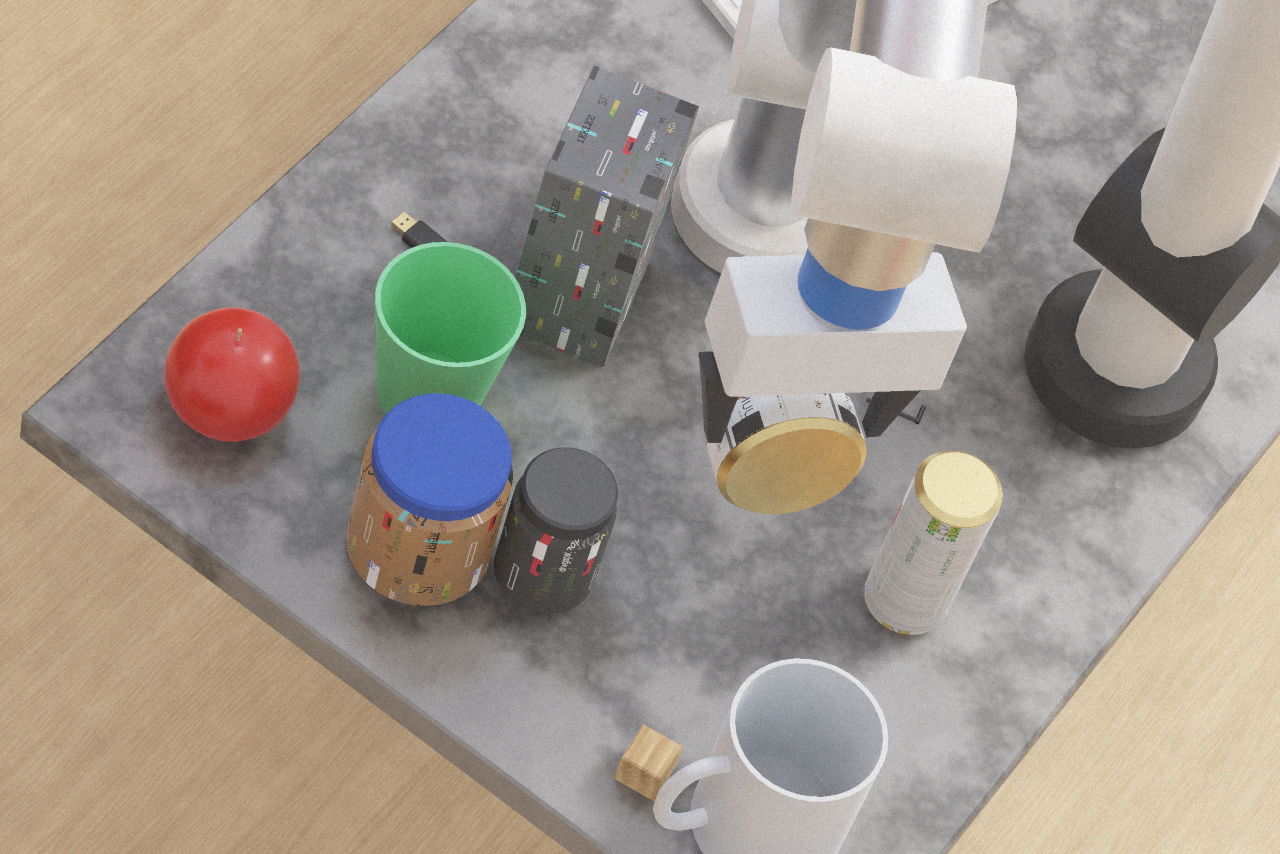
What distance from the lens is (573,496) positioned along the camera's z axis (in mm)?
2167

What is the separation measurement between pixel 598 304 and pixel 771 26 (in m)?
0.203

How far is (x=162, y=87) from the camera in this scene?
130.43 inches

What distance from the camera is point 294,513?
7.356 feet

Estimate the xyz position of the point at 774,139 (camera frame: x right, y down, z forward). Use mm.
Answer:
(83, -178, 2316)

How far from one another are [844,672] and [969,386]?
330mm

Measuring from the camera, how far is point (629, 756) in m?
2.162

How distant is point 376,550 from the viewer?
7.170 feet

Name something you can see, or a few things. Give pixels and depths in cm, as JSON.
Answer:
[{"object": "box", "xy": [600, 213], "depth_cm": 222.4}, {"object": "cube", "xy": [648, 762], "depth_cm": 216.2}]

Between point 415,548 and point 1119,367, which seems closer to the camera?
point 415,548

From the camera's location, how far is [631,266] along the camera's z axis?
2.254 m

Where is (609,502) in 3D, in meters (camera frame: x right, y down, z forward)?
(-0.018, 0.044, 2.169)

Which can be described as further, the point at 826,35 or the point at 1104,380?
the point at 1104,380

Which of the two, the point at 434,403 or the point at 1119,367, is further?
the point at 1119,367

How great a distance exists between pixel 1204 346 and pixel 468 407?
1.689ft

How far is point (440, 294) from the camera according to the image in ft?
7.486

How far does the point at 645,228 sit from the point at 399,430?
197mm

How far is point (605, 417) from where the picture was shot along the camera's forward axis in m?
2.323
